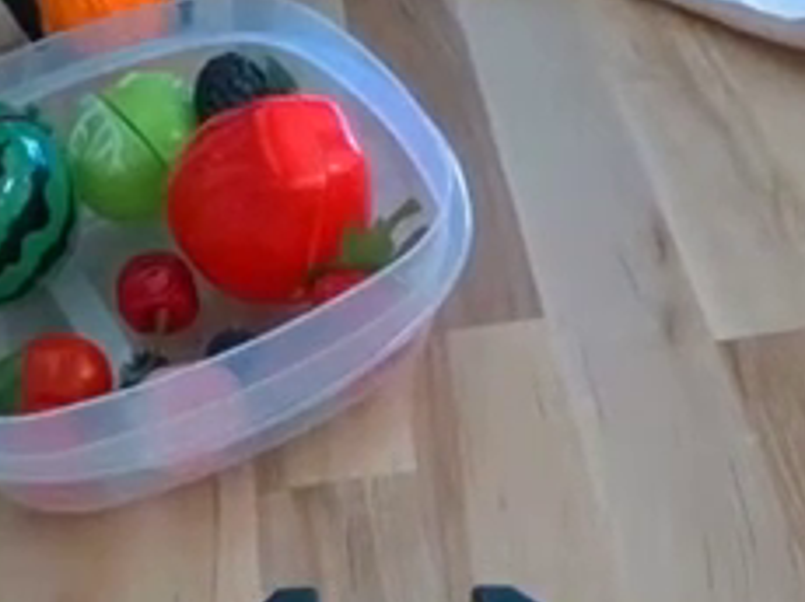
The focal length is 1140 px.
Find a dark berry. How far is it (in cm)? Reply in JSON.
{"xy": [246, 82], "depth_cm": 32.3}
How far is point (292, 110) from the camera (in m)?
0.301
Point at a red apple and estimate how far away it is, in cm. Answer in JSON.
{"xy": [271, 194], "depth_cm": 29.5}
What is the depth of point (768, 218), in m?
0.339
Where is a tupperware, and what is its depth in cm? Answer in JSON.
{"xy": [152, 257], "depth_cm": 32.2}
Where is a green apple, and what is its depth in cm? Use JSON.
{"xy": [138, 148], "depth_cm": 31.7}
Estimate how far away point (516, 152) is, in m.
0.375
